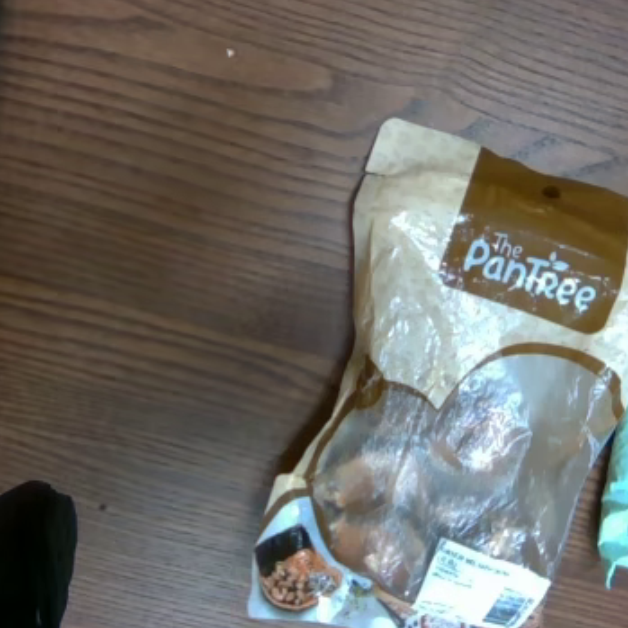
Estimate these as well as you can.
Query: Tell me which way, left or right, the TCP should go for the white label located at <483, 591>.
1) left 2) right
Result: 2
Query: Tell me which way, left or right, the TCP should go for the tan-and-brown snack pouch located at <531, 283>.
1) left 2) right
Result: 2
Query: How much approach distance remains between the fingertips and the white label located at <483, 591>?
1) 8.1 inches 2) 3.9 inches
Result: 2
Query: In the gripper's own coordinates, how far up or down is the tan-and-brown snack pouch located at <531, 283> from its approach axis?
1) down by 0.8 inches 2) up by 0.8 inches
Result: 1
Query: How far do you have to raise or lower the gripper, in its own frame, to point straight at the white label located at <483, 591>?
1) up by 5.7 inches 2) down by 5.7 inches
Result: 2
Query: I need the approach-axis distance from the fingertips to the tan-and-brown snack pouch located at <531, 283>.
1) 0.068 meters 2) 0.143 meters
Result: 2
